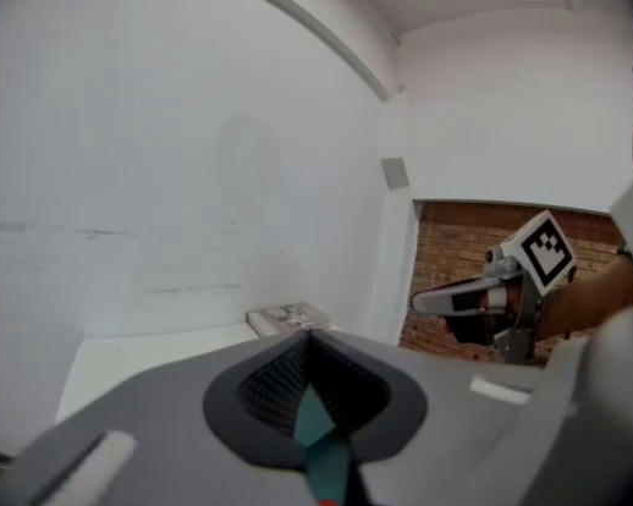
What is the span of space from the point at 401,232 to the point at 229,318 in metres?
1.08

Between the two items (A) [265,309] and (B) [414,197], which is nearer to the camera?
(A) [265,309]

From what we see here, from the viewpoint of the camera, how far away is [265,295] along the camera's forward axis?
2.099ft

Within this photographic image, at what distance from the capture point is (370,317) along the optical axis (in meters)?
1.27

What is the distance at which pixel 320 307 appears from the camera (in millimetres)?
869

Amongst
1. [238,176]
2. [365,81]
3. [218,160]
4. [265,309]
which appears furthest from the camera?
[365,81]

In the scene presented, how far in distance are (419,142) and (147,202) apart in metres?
1.48

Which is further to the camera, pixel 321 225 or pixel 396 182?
pixel 396 182

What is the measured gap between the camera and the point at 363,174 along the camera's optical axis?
94.9 centimetres

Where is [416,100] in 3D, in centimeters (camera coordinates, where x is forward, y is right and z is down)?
(103.2, 75.7, -109.9)

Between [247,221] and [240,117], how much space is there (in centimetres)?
33.0

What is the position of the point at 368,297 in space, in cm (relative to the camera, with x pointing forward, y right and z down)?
(120.5, 34.7, 29.8)

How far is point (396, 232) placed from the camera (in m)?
1.17

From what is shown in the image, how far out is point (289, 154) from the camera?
60.5 centimetres

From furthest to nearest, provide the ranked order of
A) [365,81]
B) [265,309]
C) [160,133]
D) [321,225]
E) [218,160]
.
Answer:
[365,81] > [321,225] > [265,309] > [218,160] > [160,133]

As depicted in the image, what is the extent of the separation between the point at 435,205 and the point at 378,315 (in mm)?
866

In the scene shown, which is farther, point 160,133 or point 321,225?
point 321,225

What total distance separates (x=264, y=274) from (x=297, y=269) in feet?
0.48

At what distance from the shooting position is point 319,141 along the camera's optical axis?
691 mm

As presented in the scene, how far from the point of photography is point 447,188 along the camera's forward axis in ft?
3.23

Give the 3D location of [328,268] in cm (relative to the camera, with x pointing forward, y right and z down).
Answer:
(85.8, 5.4, 7.1)

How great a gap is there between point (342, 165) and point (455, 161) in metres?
0.77

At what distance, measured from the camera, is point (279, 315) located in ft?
2.01
